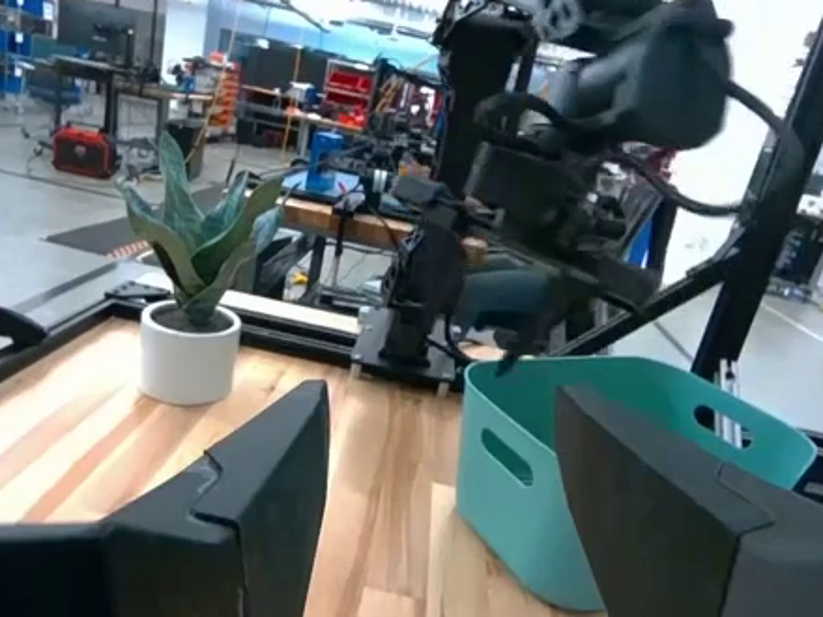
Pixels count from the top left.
Operator: is the gripper right of the tub at (520, 511)
A: No B: Yes
Robot: A
Operator: Should the gripper go up or down in the onboard camera view so it's aimed squarely at the tub at (520, 511)?
A: down B: up
Robot: A
Operator: What's the depth of the tub at (520, 511) in this frame?
A: 17.1 in B: 28.0 in
Robot: A
